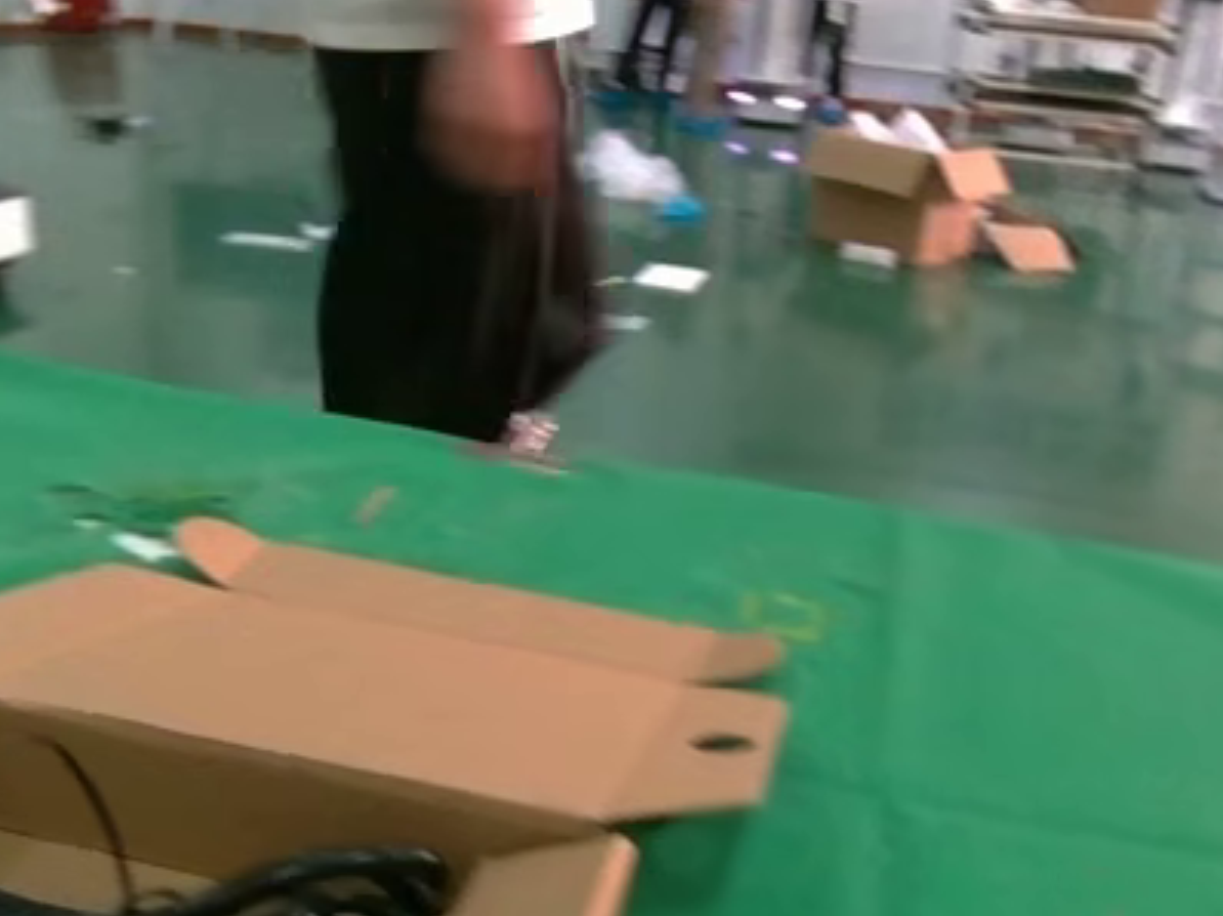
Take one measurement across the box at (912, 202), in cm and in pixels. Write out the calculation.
Real size ≈ 55.9 cm
Endpoints: (814, 189), (978, 212)
Apparent size = √((978 − 814)² + (212 − 189)²) = 166 px
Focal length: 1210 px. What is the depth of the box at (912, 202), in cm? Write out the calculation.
Depth = focal length × real size / apparent size = 1210 × 55.9 / 166 = 407.5 cm
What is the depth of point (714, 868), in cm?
43.8
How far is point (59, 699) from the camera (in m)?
0.407
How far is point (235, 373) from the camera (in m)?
2.755
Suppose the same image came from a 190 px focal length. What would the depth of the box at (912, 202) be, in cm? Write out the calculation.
Depth = focal length × real size / apparent size = 190 × 55.9 / 166 = 64.0 cm
